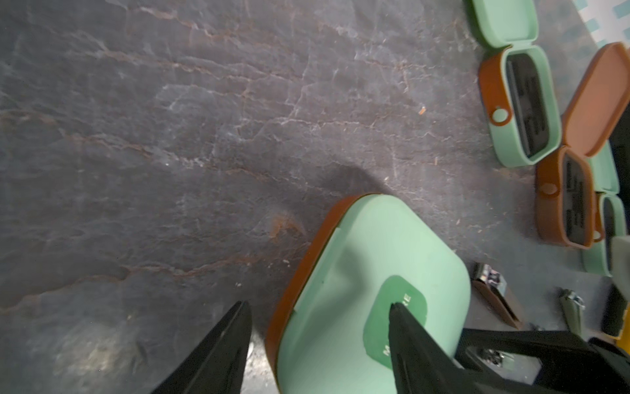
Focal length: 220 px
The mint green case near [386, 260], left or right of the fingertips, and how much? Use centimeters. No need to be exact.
Right by 4 cm
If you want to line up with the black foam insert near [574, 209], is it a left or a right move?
Right
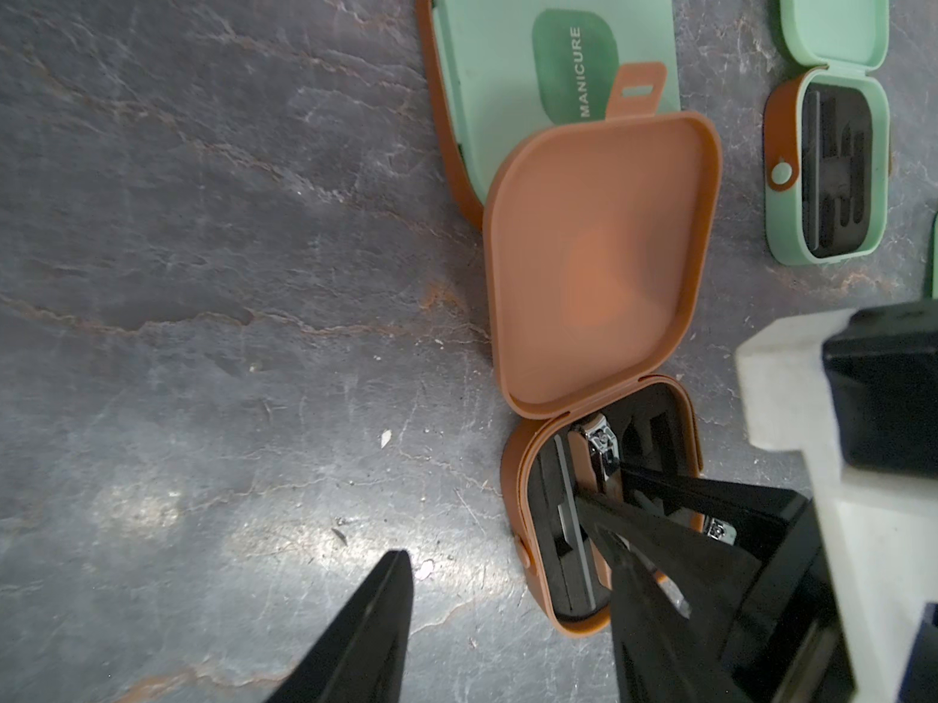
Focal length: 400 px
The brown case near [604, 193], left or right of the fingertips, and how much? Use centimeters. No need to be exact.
Right by 4 cm
